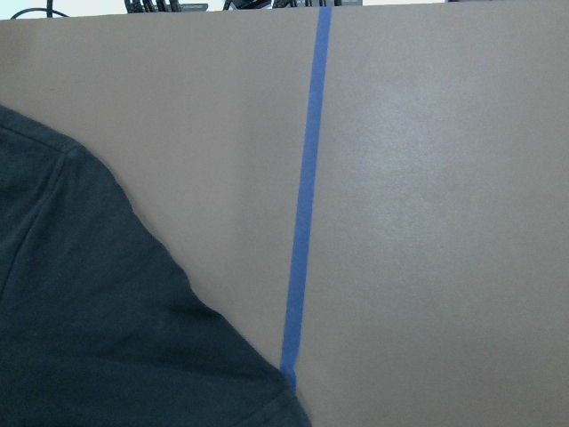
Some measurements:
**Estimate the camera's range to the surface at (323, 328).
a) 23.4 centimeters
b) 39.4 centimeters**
a) 23.4 centimeters

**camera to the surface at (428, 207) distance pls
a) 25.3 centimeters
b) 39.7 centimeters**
a) 25.3 centimeters

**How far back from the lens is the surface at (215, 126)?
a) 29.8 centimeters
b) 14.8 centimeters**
a) 29.8 centimeters

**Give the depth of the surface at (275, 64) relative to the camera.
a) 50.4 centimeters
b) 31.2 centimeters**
b) 31.2 centimeters

